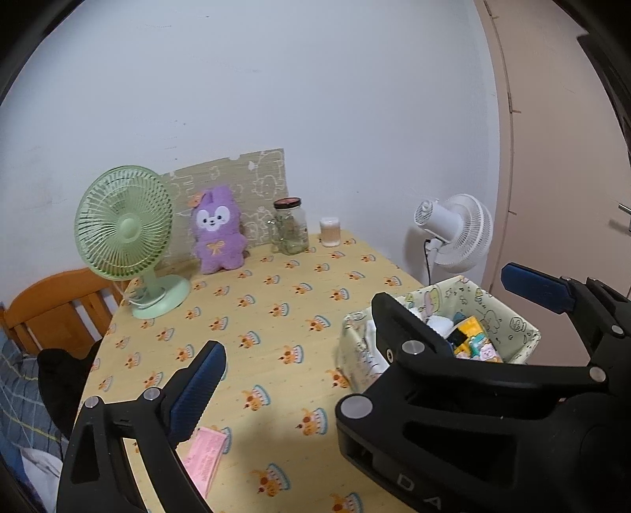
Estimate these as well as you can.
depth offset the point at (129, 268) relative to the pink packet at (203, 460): 16.0 cm
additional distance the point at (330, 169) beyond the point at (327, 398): 40.8 cm
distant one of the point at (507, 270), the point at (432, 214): the point at (432, 214)
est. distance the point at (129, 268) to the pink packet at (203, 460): 35.3 cm
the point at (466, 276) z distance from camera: 114.0 cm
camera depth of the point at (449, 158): 79.5 cm
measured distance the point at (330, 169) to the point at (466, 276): 94.7 cm
